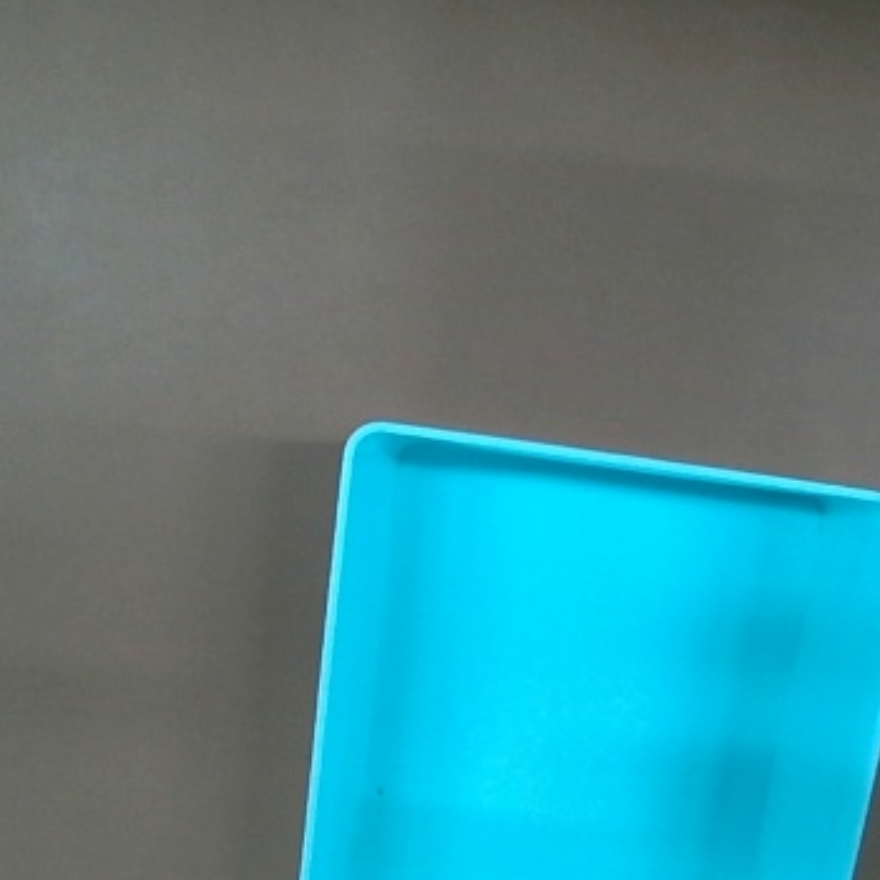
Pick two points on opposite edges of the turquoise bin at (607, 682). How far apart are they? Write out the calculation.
True span: about 22.9 cm
Opposite edges: (313, 763), (859, 835)
Span in pixels = sqrt((859 - 313)^2 + (835 - 763)^2) = 551 px
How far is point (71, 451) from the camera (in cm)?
48.7
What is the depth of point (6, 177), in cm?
46.6
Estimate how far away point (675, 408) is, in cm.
47.9
